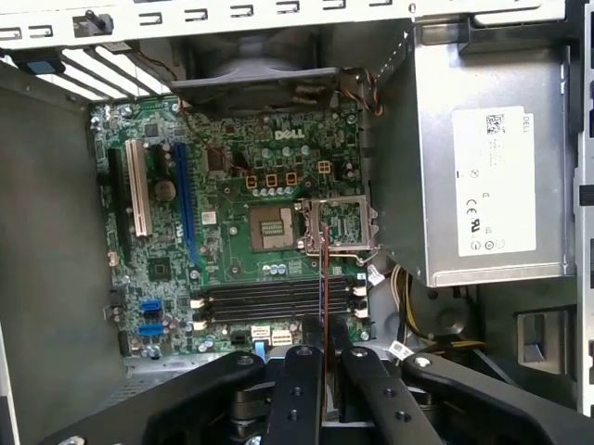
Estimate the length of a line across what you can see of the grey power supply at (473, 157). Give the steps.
Actual size ≈ 12.2 cm
Endpoints: (472, 283), (474, 54)
Apparent size = √((474 − 472)² + (283 − 54)²) = 229 px
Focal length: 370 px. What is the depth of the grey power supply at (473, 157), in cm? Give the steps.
Depth = focal length × actual size / apparent size = 370 × 12.2 / 229 = 19.7 cm
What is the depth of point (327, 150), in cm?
33.6
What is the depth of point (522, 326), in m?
0.209
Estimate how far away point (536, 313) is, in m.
0.206
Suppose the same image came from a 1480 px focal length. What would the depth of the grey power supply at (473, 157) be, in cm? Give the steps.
Depth = focal length × actual size / apparent size = 1480 × 12.2 / 229 = 78.8 cm
